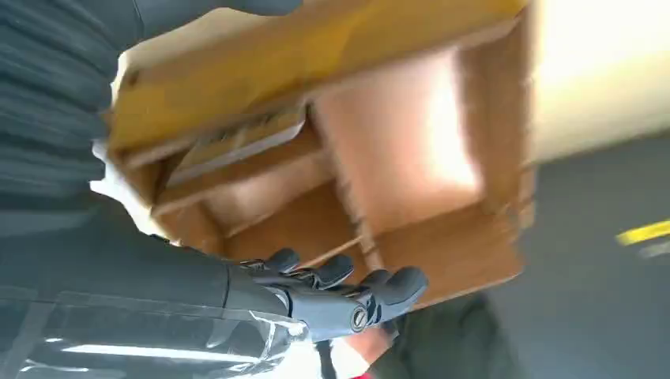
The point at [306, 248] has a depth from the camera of 21.2 cm.
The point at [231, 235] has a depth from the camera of 24.5 cm.
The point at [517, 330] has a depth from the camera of 27.3 cm.
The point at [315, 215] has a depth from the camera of 22.3 cm.
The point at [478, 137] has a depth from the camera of 23.0 cm.
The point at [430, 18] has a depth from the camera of 15.8 cm.
